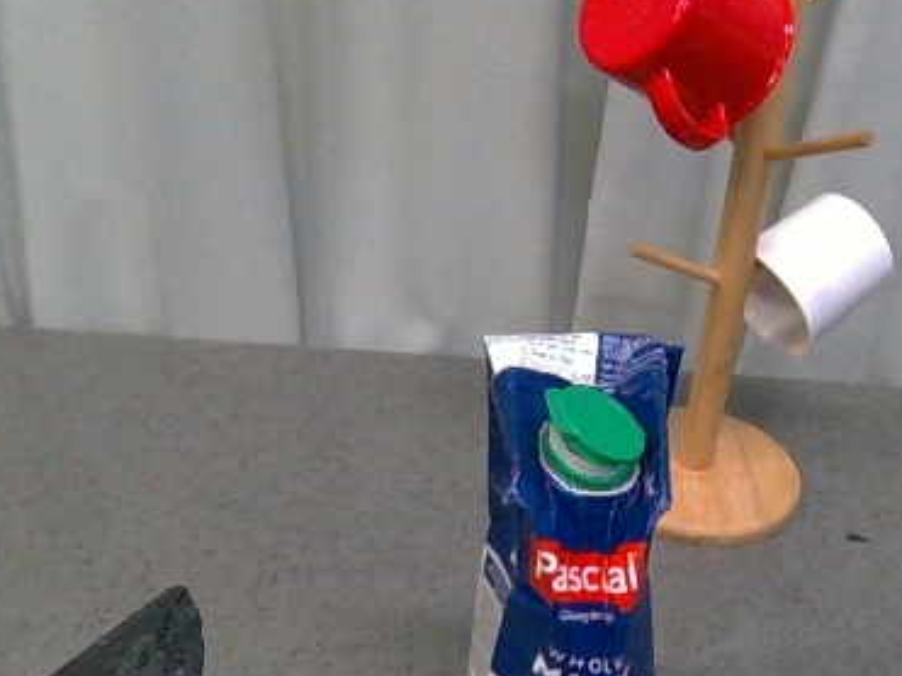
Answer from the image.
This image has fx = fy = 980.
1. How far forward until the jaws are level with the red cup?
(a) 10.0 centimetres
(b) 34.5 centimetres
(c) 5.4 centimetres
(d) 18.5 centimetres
(b)
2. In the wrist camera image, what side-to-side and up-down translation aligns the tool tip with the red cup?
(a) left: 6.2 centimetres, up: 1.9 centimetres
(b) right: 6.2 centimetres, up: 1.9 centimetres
(b)
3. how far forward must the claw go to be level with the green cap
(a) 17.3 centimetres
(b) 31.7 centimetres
(a)
